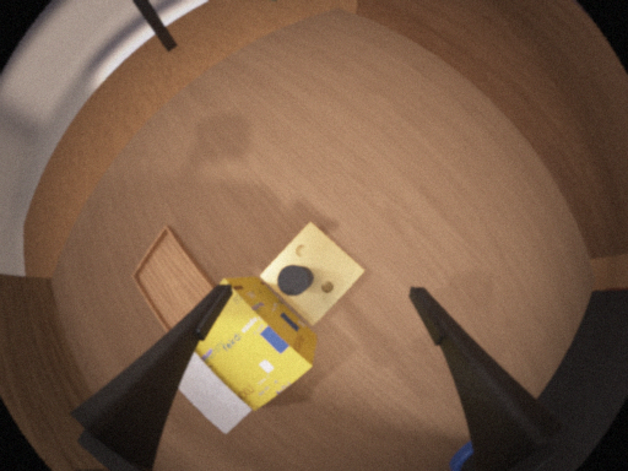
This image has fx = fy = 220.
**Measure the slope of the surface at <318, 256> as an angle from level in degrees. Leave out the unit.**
0

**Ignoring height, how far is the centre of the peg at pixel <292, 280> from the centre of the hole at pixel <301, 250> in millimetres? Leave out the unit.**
26

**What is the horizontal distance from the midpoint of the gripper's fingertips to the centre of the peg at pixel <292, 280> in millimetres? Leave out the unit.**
22

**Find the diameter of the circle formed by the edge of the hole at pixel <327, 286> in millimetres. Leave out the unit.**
12

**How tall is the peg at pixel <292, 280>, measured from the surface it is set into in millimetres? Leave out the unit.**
53

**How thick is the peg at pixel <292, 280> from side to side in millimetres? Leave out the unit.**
23

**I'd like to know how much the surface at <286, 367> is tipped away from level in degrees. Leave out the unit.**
0

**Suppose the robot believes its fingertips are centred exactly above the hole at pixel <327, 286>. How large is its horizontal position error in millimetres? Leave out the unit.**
5

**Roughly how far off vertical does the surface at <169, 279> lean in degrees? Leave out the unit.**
90

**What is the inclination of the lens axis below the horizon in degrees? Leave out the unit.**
80

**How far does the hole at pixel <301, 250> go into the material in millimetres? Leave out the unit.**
7

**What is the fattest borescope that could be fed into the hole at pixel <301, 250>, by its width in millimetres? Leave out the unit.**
12

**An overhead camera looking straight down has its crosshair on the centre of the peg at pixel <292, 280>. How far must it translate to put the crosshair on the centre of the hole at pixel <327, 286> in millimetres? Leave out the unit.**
26

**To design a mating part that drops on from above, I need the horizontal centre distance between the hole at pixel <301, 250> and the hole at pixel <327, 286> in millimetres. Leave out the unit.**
42

